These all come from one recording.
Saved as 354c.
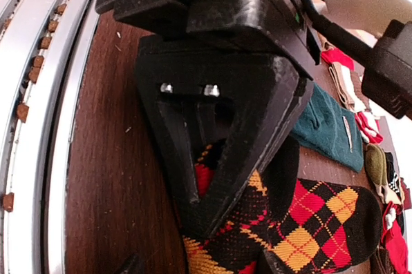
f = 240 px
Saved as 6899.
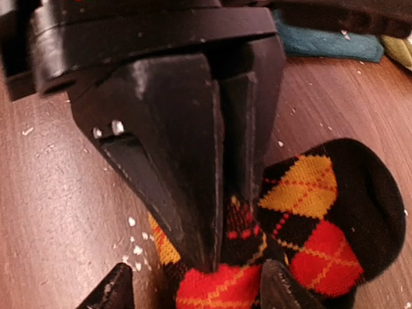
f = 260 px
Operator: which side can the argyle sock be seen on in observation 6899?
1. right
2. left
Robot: 1
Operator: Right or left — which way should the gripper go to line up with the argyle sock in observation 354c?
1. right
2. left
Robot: 1
